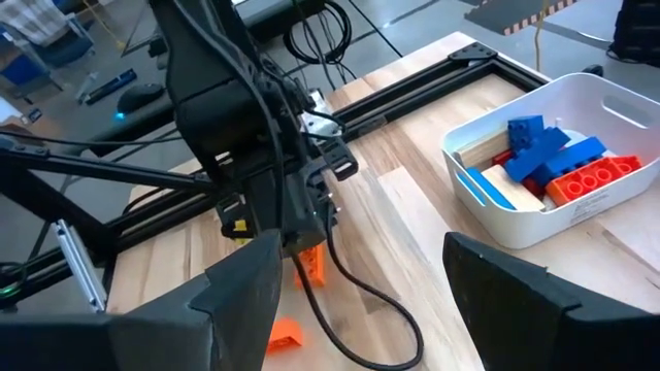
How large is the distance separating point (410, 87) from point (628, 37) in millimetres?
1818

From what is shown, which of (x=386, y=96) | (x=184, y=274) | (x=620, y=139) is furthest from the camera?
(x=386, y=96)

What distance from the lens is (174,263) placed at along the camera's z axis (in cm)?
52.2

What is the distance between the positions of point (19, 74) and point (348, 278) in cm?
530.8

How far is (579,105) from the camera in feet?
1.335

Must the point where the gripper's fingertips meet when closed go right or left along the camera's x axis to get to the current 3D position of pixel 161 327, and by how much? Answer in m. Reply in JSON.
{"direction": "left", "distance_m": 0.034}

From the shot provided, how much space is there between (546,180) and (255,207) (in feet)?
0.989

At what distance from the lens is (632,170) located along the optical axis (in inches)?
13.91

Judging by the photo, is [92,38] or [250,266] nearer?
[250,266]

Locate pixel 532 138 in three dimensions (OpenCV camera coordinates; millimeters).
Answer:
(222, -56, 373)

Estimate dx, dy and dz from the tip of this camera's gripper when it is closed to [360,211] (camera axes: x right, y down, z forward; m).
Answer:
(0.025, 0.015, 0.363)

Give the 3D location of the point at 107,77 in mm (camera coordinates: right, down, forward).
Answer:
(-730, -355, 1063)

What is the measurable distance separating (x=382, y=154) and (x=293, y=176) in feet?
0.904

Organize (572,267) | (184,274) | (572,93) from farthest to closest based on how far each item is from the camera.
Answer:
1. (184,274)
2. (572,93)
3. (572,267)

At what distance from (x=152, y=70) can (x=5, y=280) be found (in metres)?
0.650

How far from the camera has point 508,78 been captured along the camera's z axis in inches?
21.37

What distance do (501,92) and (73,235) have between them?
2.336 feet

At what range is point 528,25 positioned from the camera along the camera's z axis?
2243 millimetres

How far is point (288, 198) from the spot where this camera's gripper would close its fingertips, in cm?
17.7

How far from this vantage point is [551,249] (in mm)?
352

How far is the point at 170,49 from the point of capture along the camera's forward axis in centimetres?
24.9

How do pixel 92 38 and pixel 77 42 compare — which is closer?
pixel 77 42

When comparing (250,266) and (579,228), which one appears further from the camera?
(579,228)

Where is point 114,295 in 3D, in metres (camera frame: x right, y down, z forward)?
(-0.342, 0.167, 0.515)

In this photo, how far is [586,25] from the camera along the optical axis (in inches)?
80.60

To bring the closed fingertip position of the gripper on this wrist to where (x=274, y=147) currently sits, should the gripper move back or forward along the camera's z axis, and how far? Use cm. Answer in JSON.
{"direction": "forward", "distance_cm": 15.9}

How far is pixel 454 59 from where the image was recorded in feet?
2.012
